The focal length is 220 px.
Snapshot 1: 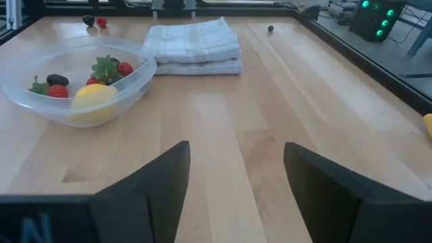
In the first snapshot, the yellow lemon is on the left.
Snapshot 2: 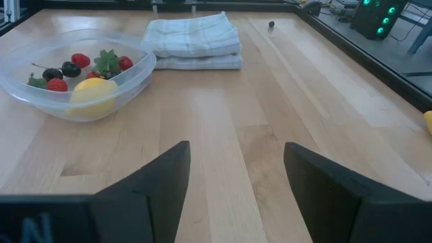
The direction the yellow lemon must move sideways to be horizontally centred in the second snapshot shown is right.
